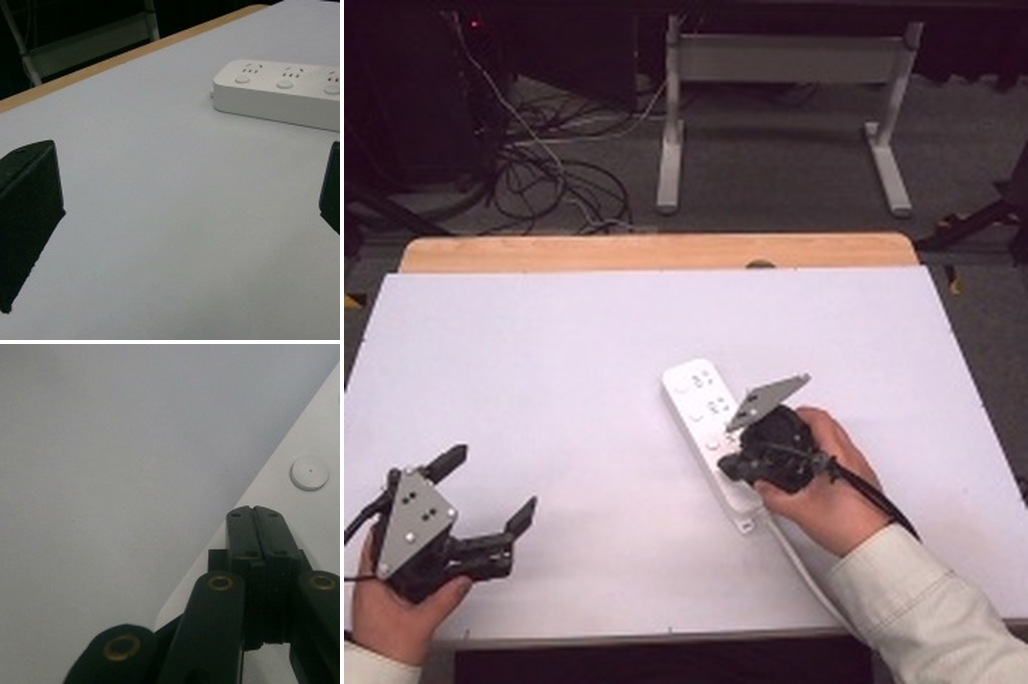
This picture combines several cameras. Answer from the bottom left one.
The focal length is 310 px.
Ignore everything else; how wide is the switch button at (x=309, y=473)?
=> 1.4 cm
